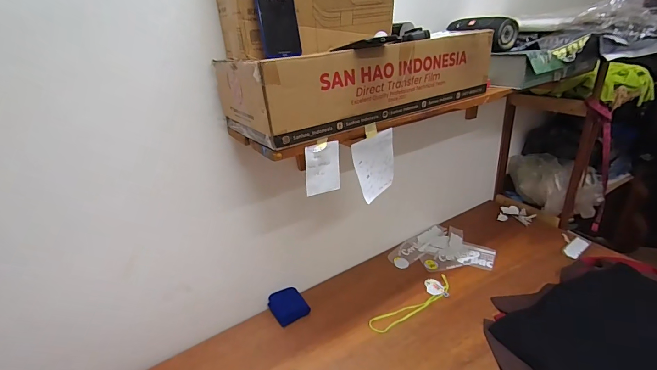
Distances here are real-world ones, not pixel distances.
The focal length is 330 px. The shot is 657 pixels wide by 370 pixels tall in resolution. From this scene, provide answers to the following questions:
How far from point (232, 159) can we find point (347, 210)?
0.45 metres

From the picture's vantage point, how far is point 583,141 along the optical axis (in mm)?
1280

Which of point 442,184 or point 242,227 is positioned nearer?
point 242,227

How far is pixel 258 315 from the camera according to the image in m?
1.13

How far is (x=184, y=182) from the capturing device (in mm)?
936

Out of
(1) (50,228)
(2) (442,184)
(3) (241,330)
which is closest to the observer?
(1) (50,228)

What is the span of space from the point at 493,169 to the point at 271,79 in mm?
1394

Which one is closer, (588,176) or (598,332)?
(598,332)

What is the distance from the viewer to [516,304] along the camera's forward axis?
3.510 feet

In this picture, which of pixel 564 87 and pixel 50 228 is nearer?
pixel 50 228

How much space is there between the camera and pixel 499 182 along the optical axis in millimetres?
1668

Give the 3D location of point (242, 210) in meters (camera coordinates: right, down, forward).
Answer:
(-0.278, 0.084, 1.064)

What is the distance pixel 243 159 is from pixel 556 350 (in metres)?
1.01

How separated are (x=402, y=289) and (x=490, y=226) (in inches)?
22.79

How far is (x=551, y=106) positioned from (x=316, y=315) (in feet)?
4.07

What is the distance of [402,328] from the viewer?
101.1cm

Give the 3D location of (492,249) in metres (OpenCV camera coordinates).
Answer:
(0.651, 0.259, 1.313)

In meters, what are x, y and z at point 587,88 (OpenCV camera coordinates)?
(0.975, -0.364, 1.241)

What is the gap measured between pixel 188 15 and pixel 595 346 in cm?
128.4

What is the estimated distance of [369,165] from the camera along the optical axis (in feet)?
2.45

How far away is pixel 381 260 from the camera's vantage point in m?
1.32

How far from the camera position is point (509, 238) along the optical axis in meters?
1.39

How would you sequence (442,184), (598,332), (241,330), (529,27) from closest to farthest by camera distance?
(598,332) → (529,27) → (241,330) → (442,184)
